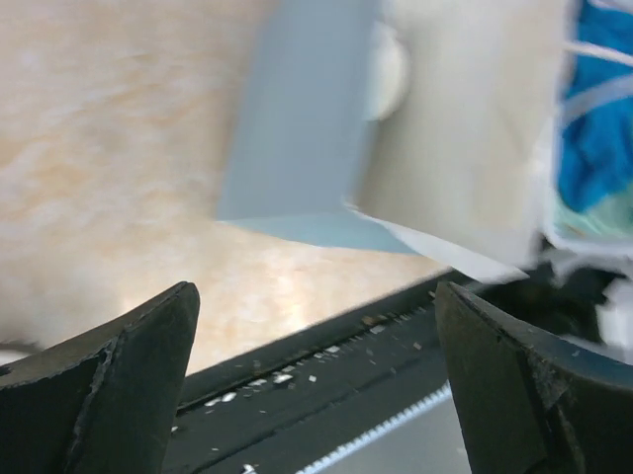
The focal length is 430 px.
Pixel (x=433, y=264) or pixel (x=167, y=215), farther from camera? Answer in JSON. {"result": "pixel (x=433, y=264)"}
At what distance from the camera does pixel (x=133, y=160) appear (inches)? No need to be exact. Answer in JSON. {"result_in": 15}
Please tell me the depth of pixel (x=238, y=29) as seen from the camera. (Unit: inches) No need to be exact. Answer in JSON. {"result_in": 17}
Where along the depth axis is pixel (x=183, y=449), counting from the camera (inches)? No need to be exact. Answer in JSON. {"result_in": 16}
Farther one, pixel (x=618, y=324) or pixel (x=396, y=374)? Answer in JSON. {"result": "pixel (x=396, y=374)"}
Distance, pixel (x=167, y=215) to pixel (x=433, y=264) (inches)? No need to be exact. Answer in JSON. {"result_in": 13}
